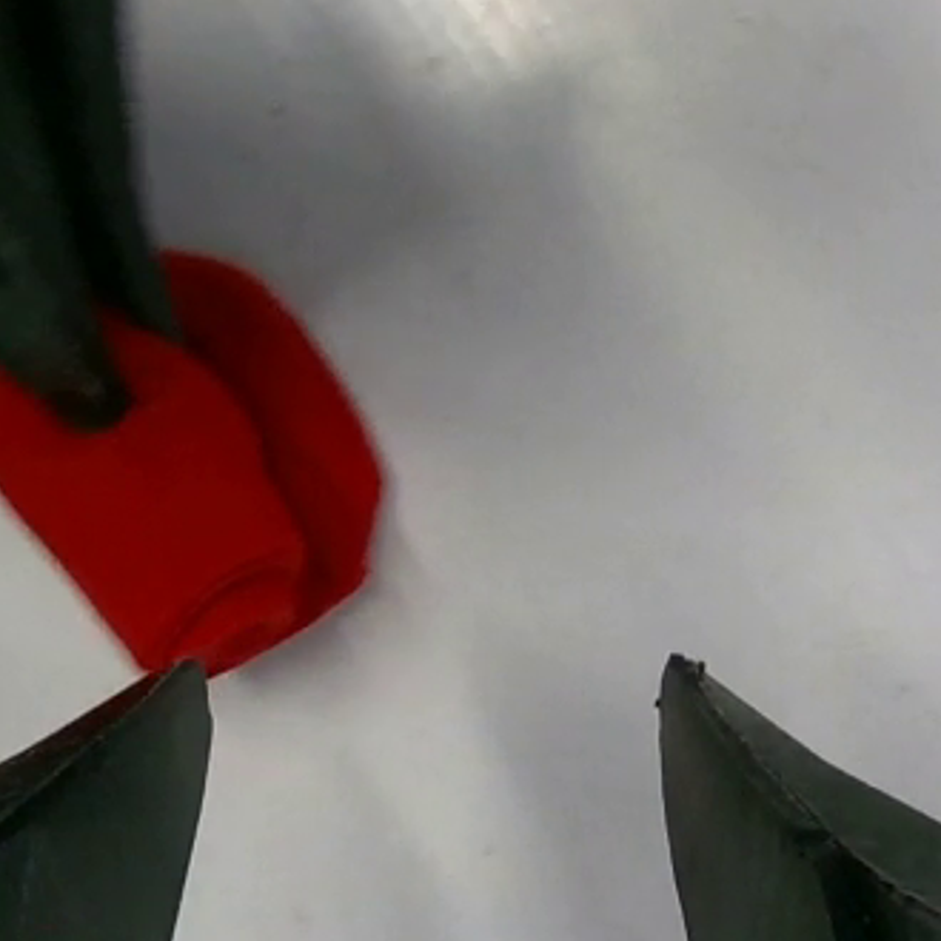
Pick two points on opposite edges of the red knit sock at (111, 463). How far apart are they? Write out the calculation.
True size ≈ 4.2 cm
Opposite edges: (29, 529), (216, 379)
Apparent size = √((216 - 29)² + (529 - 379)²) = 240 px
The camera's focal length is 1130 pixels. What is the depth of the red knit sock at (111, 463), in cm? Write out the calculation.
Distance from the camera = focal length × true size / apparent size = 1130 × 4.2 / 240 = 19.8 cm
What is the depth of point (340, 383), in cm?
21.8
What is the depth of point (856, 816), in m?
0.093
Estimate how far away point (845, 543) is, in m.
0.212
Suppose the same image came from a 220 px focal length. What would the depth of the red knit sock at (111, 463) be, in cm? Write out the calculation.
Distance from the camera = focal length × true size / apparent size = 220 × 4.2 / 240 = 3.9 cm
